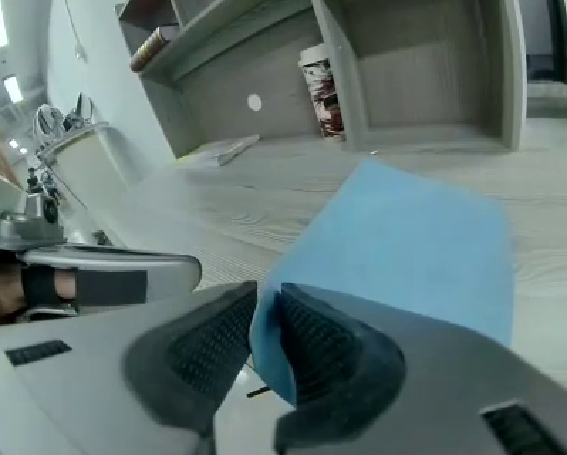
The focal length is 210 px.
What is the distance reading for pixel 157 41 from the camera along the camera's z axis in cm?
34.5

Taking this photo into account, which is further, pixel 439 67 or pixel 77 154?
pixel 77 154

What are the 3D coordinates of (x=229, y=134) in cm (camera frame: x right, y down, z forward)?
(-17.9, -30.2, 64.4)

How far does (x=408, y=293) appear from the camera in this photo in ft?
0.49

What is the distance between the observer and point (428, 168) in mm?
241

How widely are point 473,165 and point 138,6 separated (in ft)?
2.88

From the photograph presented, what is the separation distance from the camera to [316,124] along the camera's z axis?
476 millimetres

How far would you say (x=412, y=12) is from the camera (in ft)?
0.72

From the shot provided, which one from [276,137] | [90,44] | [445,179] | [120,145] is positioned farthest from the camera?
[120,145]

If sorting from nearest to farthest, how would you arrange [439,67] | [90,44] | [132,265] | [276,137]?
[132,265] → [439,67] → [276,137] → [90,44]

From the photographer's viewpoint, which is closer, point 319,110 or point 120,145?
point 319,110

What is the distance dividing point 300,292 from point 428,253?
121 mm

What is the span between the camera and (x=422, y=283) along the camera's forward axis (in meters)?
0.15

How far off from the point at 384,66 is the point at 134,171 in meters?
1.64

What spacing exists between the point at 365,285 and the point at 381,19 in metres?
0.43

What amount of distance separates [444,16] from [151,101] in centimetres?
79.8

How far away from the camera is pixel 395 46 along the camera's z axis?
0.910ft

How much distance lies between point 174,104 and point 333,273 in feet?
2.47

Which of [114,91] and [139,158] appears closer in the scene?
[114,91]

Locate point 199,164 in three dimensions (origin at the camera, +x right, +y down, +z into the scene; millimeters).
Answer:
(-231, -167, 543)

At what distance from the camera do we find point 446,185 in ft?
0.68

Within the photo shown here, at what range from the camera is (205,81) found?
21.24 inches

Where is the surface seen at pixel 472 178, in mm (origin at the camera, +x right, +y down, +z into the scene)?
(218, -45, 199)
